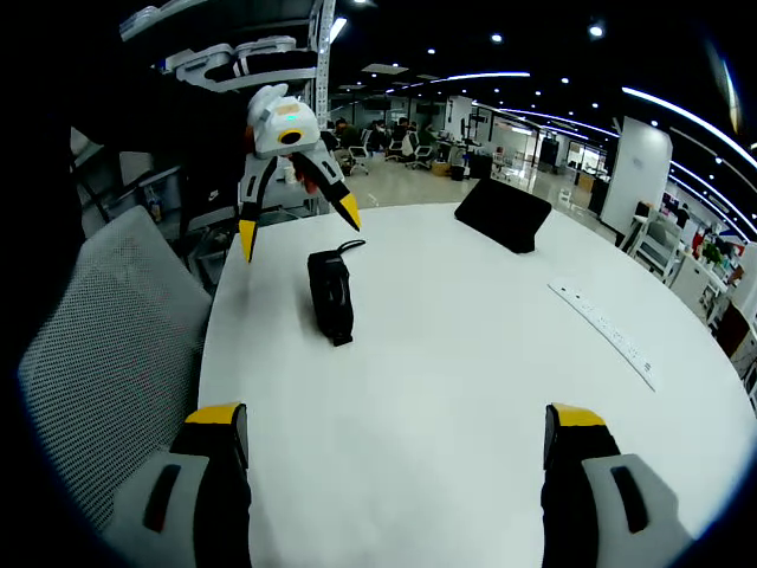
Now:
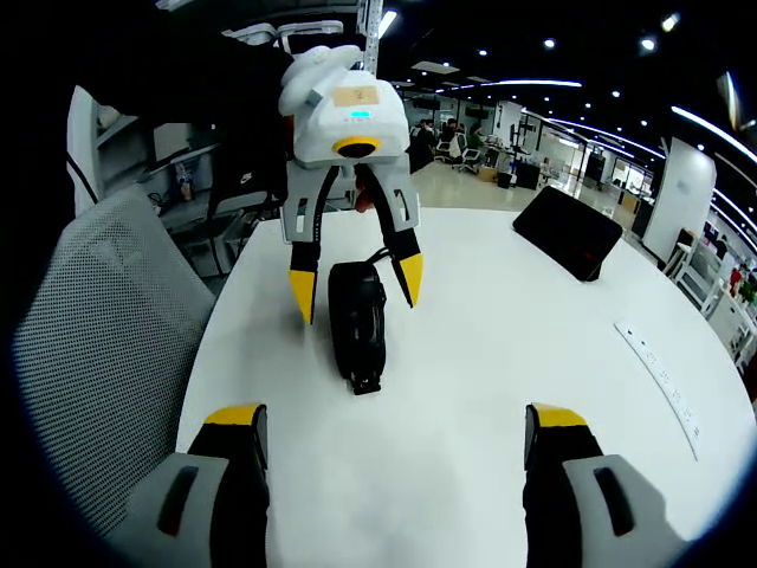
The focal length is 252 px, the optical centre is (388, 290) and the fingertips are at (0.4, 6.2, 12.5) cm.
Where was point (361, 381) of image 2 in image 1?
[337, 334]
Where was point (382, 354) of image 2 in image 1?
[351, 315]
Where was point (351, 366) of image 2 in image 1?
[329, 322]
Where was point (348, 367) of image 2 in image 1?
[327, 324]
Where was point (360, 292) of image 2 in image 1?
[331, 268]
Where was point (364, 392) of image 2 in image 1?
[340, 343]
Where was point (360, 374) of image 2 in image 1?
[335, 328]
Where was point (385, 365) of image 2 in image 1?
[353, 325]
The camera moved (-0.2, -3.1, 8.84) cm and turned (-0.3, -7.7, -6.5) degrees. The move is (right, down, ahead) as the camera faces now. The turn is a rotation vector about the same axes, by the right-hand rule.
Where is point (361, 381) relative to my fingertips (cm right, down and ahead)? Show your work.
Same point in image 1: (337, 334)
Lens distortion: small
Without the rotation = (337, 334) rotated by (0.3, 7.7, 6.5) degrees = (367, 328)
Shift in y = 328 - 381 = -53 px
Pixels from centre = 328 - 290 = 38 px
Depth = (focal length * move down - pixels from centre * move ahead) / shift = (252 * (-3.1) - 38 * 8.84) / (-53) = (-781.2 - 335.92) / (-53) = -1117.12 / (-53) = 21.1 cm
Right of the camera ≈ -2.3 cm
Down from the camera ≈ 8.0 cm
From the fingertips = (right, down, depth) - fingertips = (-2.3, 8.0, 21.1) - (0.4, 6.2, 12.5) = (-2.7, 1.8, 8.6) cm
Between the fingers? no
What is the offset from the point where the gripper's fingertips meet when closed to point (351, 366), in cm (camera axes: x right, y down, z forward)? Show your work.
Same point in image 1: (329, 322)
Lens distortion: small
Without the rotation = (329, 322) rotated by (0.3, 7.7, 6.5) degrees = (361, 315)
Shift in y = 315 - 366 = -51 px
Pixels from centre = 315 - 290 = 25 px
Depth = (focal length * move down - pixels from centre * move ahead) / shift = (252 * (-3.1) - 25 * 8.84) / (-51) = (-781.2 - 221) / (-51) = -1002.2 / (-51) = 19.7 cm
Right of the camera ≈ -3.0 cm
Down from the camera ≈ 6.1 cm
From the fingertips = (right, down, depth) - fingertips = (-3.0, 6.1, 19.7) - (0.4, 6.2, 12.5) = (-3.4, -0.1, 7.2) cm
Between the fingers? no
